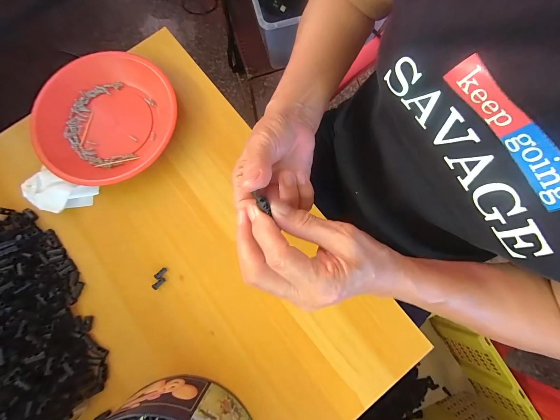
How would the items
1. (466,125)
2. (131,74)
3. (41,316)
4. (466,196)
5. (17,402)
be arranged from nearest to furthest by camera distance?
1. (466,125)
2. (466,196)
3. (17,402)
4. (41,316)
5. (131,74)

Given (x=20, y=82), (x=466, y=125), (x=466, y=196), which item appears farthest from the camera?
(x=20, y=82)

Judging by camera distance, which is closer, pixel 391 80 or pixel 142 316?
pixel 391 80

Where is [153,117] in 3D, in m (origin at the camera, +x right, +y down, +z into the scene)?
(-0.185, -0.135, 0.376)

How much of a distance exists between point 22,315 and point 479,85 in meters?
0.490

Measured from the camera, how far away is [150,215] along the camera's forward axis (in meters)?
0.347

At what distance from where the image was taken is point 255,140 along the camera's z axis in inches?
8.78

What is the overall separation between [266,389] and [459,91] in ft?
1.157

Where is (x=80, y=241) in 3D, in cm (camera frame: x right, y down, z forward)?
(-26.8, 4.2, 34.4)

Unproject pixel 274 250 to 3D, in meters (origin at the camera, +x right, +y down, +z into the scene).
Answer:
(-0.004, 0.028, 0.177)

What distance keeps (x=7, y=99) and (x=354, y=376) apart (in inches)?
59.71

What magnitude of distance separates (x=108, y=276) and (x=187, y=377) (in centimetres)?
16.3

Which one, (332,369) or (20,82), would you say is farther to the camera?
(20,82)

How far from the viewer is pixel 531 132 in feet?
0.514

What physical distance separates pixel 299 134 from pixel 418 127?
105 mm

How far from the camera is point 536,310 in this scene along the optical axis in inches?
9.52

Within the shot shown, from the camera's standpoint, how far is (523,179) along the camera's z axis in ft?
0.554

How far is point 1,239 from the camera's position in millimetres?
324

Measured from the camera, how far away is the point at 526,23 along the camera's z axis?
0.441ft

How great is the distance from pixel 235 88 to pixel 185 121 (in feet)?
2.237

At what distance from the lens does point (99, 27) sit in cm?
102.1

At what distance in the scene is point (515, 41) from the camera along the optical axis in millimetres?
140

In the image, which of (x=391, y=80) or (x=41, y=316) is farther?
(x=41, y=316)
